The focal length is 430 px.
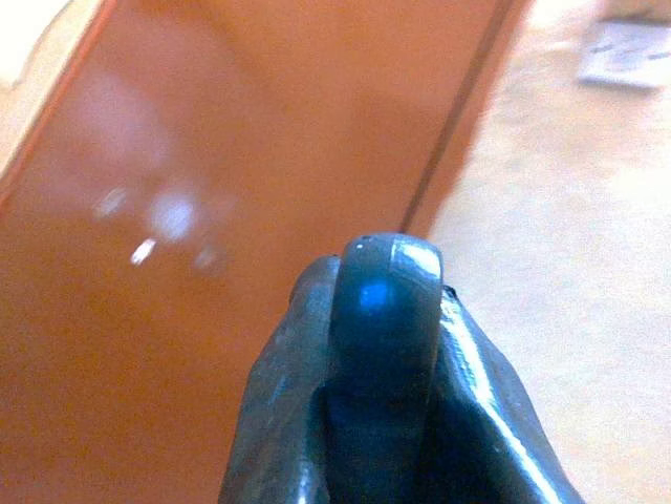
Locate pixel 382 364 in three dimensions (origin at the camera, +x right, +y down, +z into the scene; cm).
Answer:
(0.6, 1.6, 5.7)

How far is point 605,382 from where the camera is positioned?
0.387 meters

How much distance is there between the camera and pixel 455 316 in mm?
70

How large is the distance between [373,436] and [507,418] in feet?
0.061

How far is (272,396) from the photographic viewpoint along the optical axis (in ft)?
0.201

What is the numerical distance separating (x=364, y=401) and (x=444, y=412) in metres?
0.011

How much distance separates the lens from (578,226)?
425 mm

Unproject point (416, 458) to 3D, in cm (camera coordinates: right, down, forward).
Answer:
(1.2, 3.0, 6.1)

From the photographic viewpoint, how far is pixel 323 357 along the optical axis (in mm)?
61

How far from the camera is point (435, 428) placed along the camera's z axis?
60mm

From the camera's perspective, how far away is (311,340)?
6.5cm

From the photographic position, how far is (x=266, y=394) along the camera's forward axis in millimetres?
62

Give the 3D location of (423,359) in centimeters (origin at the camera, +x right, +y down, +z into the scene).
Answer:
(1.2, 1.5, 5.8)

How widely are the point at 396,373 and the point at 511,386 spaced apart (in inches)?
0.76

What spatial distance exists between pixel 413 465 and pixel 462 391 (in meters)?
0.014

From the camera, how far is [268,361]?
0.219ft
